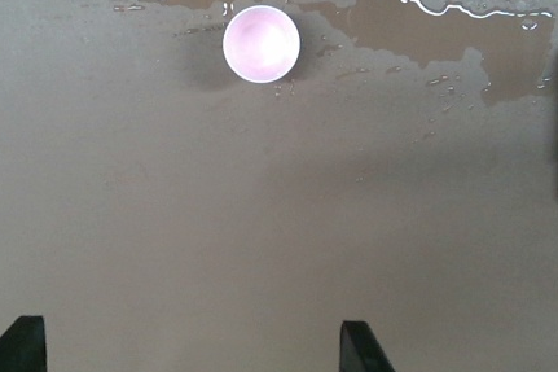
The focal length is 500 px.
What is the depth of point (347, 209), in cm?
63.1
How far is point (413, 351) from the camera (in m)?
0.68
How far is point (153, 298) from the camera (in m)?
0.66
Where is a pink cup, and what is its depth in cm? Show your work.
Location: (260, 43)
Edges: (261, 5), (261, 82)
Span in the image = 82 - 5 = 77 px
Physical span ≈ 7.7 cm
Distance from the camera = focal length · physical span / span in the image = 500 · 7.7 / 77 = 50.0 cm
